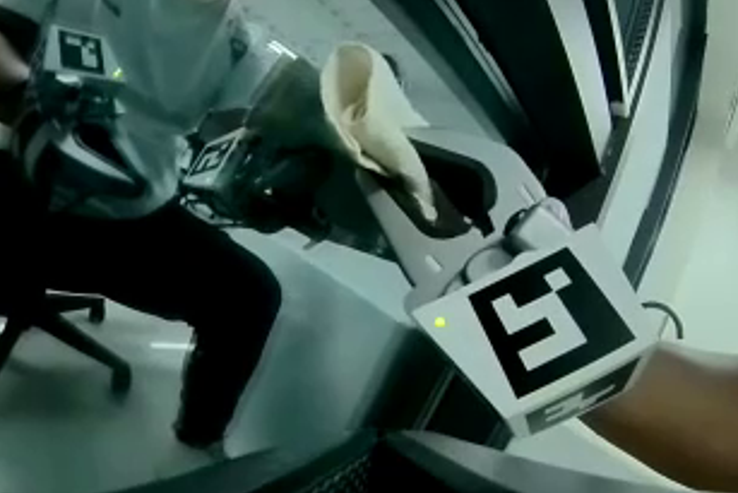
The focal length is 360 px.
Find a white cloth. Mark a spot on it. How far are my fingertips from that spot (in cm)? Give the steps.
Where the fingertips would meet: at (402, 426), depth ≈ 11.0 cm
White cloth: at (369, 111), depth ≈ 18.2 cm
Ahead = object depth − fingertip depth = 18.2 − 11.0 = 7.2 cm
Right of the fingertips ≈ -1.2 cm
Down from the fingertips ≈ -13.0 cm
Total distance = √(ahead² + right² + down²) = √(7.2² + (-1.2)² + (-13.0)²) = 14.9 cm
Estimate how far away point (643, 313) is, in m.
0.120
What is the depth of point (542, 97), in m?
0.366
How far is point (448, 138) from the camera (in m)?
0.220
